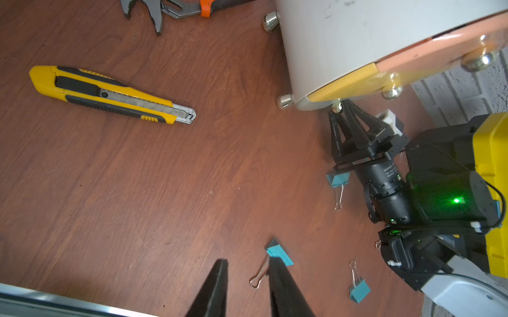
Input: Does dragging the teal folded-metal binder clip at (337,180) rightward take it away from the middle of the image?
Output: yes
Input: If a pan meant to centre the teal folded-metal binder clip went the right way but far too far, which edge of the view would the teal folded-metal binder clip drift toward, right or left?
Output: left
